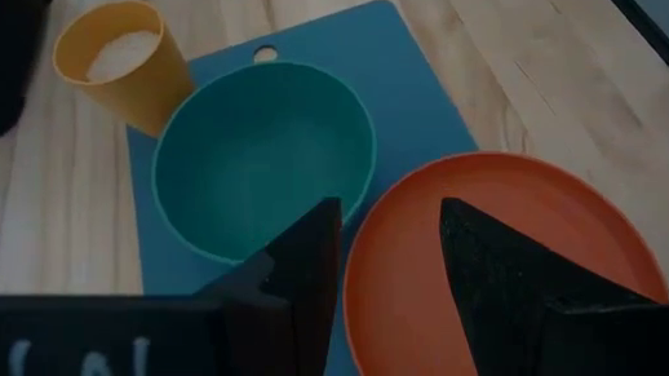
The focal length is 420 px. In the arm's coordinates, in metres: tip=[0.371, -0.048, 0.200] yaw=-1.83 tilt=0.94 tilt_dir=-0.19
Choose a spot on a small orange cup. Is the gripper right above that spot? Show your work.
Small orange cup: at (144, 93)
Spot straight below the gripper: (408, 338)
Gap right in the image ≈ -0.180 m
Gap up in the image ≈ 0.156 m
Image right, in the arm's axes = (cos(yaw), sin(yaw)) = (cos(-1.83), sin(-1.83)) = (-0.256, -0.967)
Image up, in the arm's axes = (-sin(yaw), cos(yaw)) = (0.967, -0.256)
Move = gap right × image right + gap up × image up = -0.180 × (-0.256, -0.967) + 0.156 × (0.967, -0.256) = (0.197, 0.134) m
Target = tip + move = (0.371, -0.048) + (0.197, 0.134) = (0.568, 0.086) m
Distance to move = √(0.197² + 0.134²) = 0.238 m
Lined up (within 0.02 m)? 0.238 ≥ 0.02, so no
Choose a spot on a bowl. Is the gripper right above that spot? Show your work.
Bowl: at (267, 149)
Spot straight below the gripper: (408, 338)
Gap right in the image ≈ -0.104 m
Gap up in the image ≈ 0.143 m
Image right, in the arm's axes = (cos(yaw), sin(yaw)) = (cos(-1.83), sin(-1.83)) = (-0.256, -0.967)
Image up, in the arm's axes = (-sin(yaw), cos(yaw)) = (0.967, -0.256)
Move = gap right × image right + gap up × image up = -0.104 × (-0.256, -0.967) + 0.143 × (0.967, -0.256) = (0.165, 0.064) m
Target = tip + move = (0.371, -0.048) + (0.165, 0.064) = (0.536, 0.016) m
Distance to move = √(0.165² + 0.064²) = 0.177 m
Lined up (within 0.02 m)? 0.177 ≥ 0.02, so no
